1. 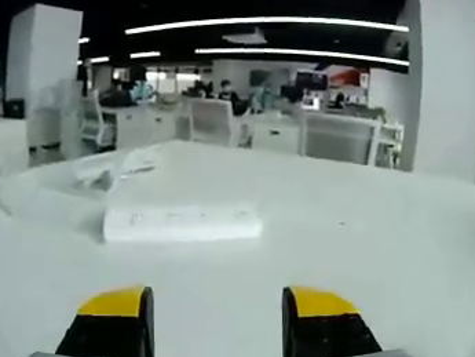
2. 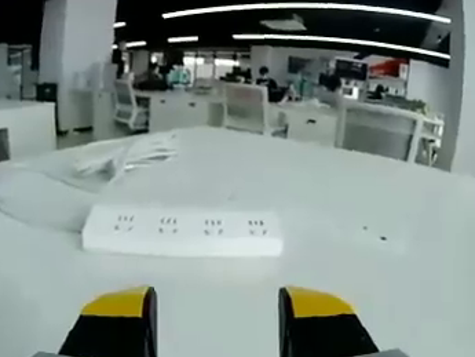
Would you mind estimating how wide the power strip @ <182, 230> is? 2.0 inches
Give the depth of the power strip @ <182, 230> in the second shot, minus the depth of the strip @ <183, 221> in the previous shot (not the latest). -3.3 inches
